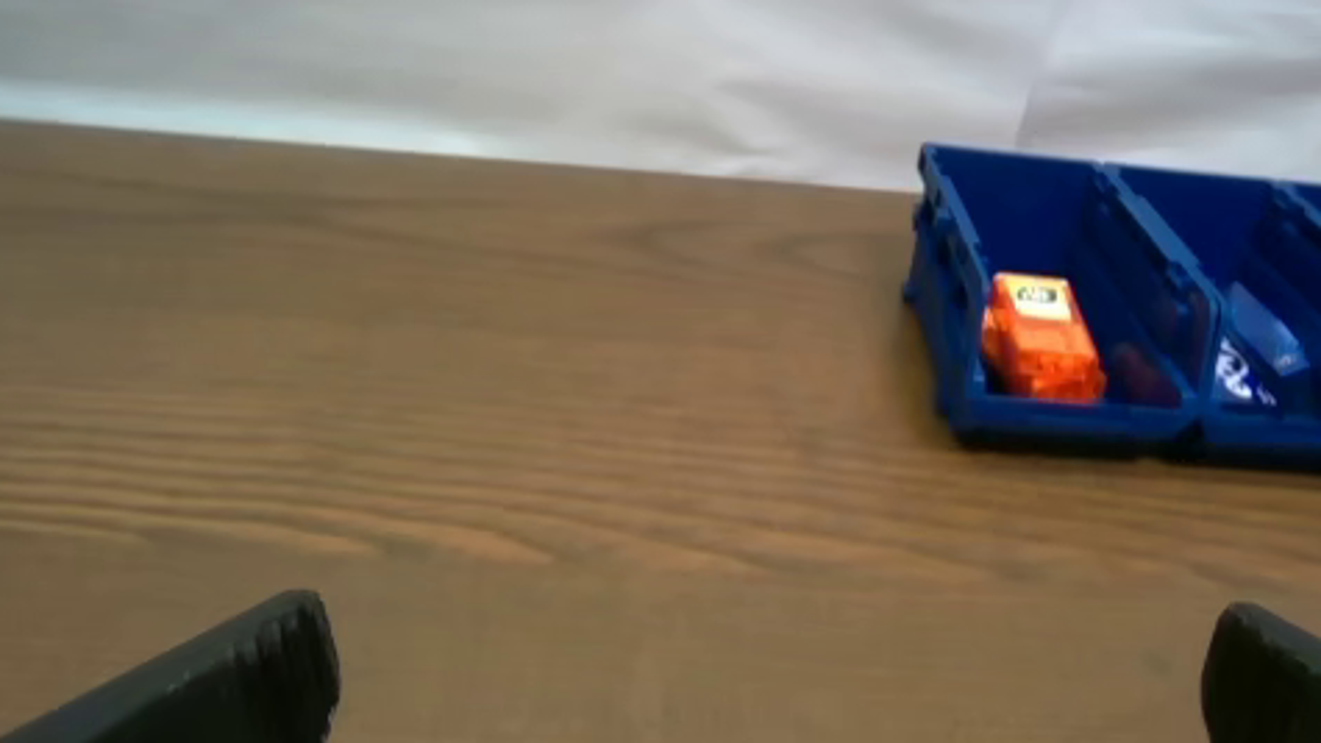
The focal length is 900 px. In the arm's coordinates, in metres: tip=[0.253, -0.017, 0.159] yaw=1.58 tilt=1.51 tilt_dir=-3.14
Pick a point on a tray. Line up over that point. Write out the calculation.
Tray: at (933, 276)
Where the gripper would land: below the picture
Gap right in the picture ≈ 0.083 m
Gap up in the picture ≈ 0.343 m
Picture right, in the arm's axes = (cos(yaw), sin(yaw)) = (cos(1.58), sin(1.58)) = (-0.009, 1.000)
Picture up, in the arm's axes = (-sin(yaw), cos(yaw)) = (-1.000, -0.009)
Move = gap right * picture right + gap up * picture up = 0.083 * (-0.009, 1.000) + 0.343 * (-1.000, -0.009) = (-0.344, 0.080) m
Goal = tip + move = (0.253, -0.017) + (-0.344, 0.080) = (-0.091, 0.063) m
Length of the move = sqrt((-0.344)^2 + 0.080^2) = 0.353 m
Lined up before moving (within 0.02 m)? 0.353 >= 0.02, so no
